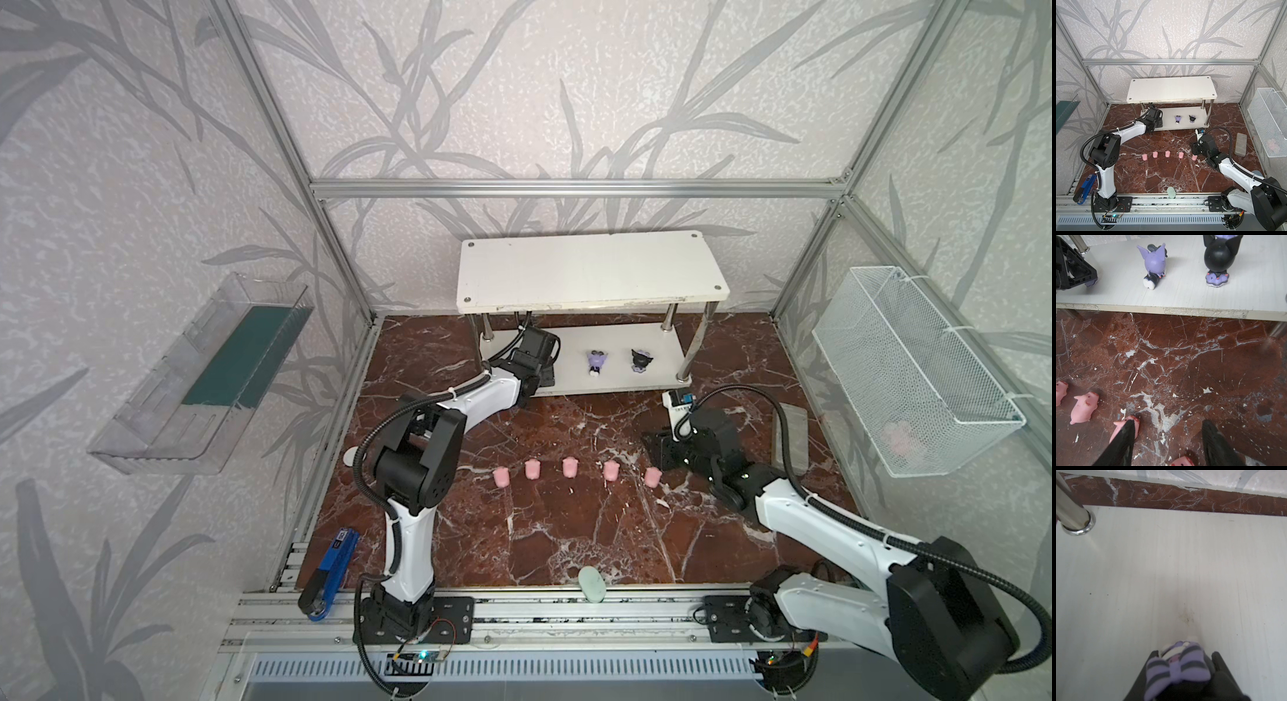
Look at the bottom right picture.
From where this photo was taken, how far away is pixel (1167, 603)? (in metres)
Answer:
roughly 0.119 m
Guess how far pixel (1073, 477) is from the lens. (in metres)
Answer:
roughly 0.255 m
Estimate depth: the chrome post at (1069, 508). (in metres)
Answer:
roughly 0.121 m
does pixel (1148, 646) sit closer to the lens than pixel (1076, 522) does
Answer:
yes
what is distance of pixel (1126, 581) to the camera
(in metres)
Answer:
roughly 0.127 m
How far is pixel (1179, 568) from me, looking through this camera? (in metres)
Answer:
roughly 0.128 m
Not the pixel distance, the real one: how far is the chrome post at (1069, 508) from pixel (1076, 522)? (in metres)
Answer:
roughly 0.011 m
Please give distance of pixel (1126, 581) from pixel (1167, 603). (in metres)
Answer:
roughly 0.042 m
